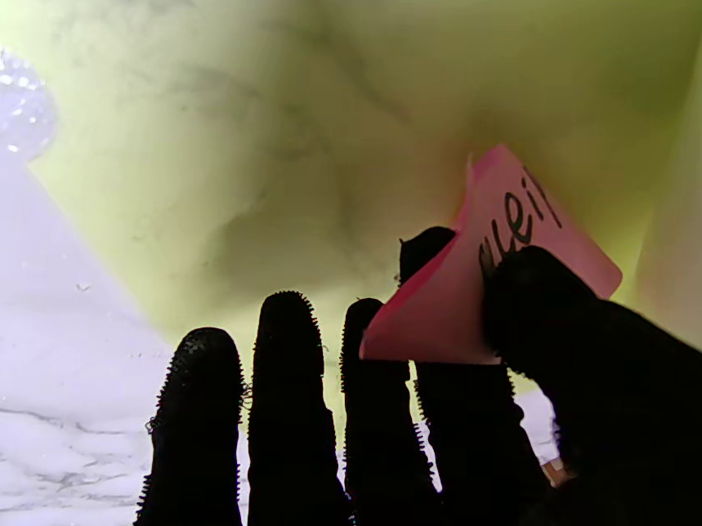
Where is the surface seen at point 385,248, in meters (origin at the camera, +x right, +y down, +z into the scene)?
(0.014, -0.005, 0.171)

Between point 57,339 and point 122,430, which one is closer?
point 57,339

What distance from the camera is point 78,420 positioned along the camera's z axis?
187 mm

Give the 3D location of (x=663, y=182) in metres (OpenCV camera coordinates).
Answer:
(0.140, -0.036, 0.186)

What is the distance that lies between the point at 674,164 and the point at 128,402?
24.7 cm

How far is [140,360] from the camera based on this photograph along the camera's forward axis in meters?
0.175

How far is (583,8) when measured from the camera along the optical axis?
130 millimetres

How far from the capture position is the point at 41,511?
0.219 metres

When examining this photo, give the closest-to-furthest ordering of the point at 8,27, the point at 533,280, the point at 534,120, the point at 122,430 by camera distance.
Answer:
1. the point at 533,280
2. the point at 8,27
3. the point at 534,120
4. the point at 122,430

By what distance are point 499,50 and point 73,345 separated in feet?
0.555

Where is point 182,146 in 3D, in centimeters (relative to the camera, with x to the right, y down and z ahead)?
(-4.5, -3.1, 12.9)

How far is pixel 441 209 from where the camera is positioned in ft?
0.544

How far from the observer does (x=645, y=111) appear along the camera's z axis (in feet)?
0.524

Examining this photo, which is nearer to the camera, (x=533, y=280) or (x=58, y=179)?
(x=533, y=280)

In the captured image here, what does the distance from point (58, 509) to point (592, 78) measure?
0.295 meters

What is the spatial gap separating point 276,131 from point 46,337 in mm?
103

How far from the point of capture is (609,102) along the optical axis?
15.4 centimetres

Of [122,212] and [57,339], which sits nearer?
[122,212]

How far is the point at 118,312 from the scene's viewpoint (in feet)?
0.520

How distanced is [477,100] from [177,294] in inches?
4.68

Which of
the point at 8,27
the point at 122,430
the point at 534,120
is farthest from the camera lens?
the point at 122,430

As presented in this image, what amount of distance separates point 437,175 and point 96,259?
0.111 m

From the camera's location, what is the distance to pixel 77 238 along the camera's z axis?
0.454ft
